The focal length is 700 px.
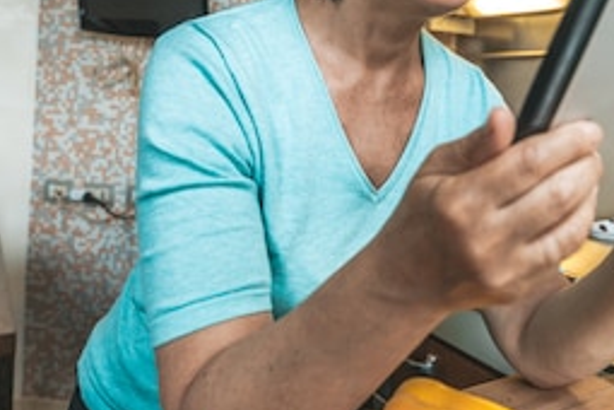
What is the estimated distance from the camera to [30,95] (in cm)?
288

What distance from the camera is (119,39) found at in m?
2.80

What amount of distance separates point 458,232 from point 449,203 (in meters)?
0.02

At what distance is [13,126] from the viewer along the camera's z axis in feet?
9.44

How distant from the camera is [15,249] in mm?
2954

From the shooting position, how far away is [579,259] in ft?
4.89

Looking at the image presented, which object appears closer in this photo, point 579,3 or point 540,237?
point 579,3

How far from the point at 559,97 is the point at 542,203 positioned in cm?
6

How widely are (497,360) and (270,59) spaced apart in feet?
2.37

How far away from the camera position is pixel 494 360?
1225mm

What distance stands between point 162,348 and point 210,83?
25 centimetres

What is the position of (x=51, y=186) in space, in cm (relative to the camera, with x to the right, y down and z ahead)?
(-94, -9, 288)

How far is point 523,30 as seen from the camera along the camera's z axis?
216 centimetres

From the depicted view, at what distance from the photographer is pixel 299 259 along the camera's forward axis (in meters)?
0.79

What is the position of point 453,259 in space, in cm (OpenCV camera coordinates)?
(9, 3, 43)

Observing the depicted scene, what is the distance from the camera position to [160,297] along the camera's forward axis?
64 centimetres

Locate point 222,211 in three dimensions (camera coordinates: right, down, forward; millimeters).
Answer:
(-71, 2, 661)

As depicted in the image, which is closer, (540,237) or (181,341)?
(540,237)

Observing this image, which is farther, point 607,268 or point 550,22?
point 550,22

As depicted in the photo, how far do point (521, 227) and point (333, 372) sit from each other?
19cm

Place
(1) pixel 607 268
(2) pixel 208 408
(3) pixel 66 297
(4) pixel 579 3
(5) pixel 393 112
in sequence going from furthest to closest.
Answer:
(3) pixel 66 297 → (5) pixel 393 112 → (1) pixel 607 268 → (2) pixel 208 408 → (4) pixel 579 3

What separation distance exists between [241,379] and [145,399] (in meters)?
0.38

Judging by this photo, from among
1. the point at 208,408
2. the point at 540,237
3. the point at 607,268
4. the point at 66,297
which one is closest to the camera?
the point at 540,237
